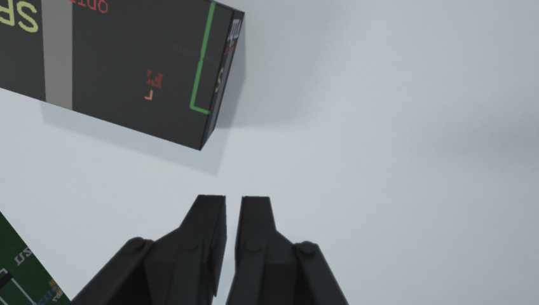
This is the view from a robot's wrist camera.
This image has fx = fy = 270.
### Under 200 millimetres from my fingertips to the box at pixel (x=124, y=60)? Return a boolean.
True

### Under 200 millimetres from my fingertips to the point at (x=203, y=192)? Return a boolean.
True

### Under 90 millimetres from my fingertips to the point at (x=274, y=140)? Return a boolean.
True

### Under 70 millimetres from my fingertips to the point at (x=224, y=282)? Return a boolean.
False

